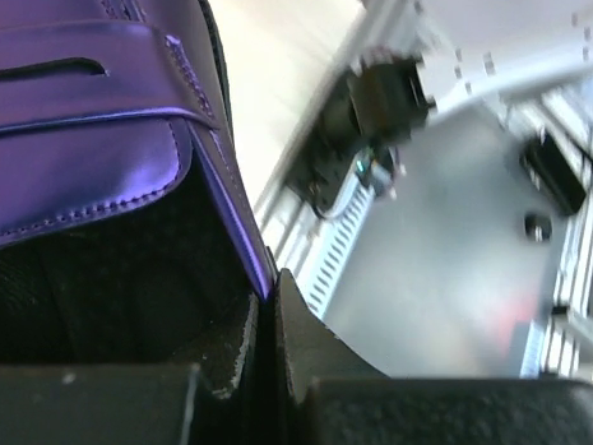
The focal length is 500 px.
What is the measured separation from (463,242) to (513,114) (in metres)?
0.28

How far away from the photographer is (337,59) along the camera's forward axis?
2.170ft

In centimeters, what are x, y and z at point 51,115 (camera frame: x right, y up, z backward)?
(-5.4, 2.4, -10.8)

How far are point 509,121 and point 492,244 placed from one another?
23.0 centimetres

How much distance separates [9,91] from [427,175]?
653 millimetres

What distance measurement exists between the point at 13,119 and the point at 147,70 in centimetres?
3.2

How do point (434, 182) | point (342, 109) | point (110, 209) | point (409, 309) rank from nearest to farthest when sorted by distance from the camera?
point (110, 209)
point (342, 109)
point (409, 309)
point (434, 182)

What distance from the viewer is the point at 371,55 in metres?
0.70

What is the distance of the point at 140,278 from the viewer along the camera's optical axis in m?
0.16

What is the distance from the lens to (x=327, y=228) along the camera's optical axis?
23.48 inches

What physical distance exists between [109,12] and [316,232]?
476 millimetres

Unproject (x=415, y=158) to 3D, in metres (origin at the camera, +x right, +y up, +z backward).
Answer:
(0.165, 0.089, -0.705)

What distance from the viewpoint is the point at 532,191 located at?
839mm

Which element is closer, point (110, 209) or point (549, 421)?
point (549, 421)

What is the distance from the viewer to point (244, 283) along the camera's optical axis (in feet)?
0.42

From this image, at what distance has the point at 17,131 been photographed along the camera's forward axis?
0.11 m

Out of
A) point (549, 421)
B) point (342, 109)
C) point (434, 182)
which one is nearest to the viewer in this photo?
point (549, 421)

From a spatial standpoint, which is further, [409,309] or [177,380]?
[409,309]

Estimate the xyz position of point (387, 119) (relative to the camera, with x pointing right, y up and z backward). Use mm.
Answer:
(90, 103, -502)

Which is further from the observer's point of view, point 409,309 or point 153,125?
point 409,309

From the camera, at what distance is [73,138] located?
0.355ft

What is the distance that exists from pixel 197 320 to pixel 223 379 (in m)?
0.09

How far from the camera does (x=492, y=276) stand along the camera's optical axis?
0.74 m
